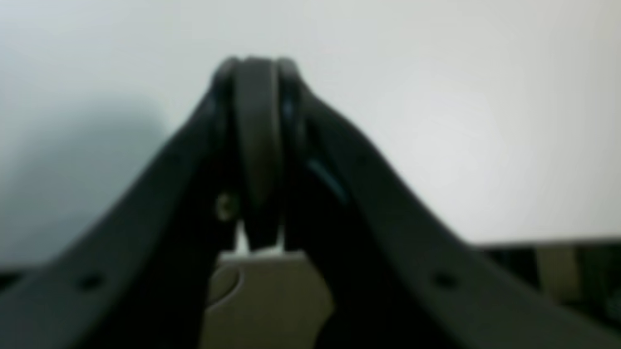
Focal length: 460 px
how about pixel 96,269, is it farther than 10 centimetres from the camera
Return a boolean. False
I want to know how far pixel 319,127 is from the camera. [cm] 9.1
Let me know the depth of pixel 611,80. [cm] 20.0
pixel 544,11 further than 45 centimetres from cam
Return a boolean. False
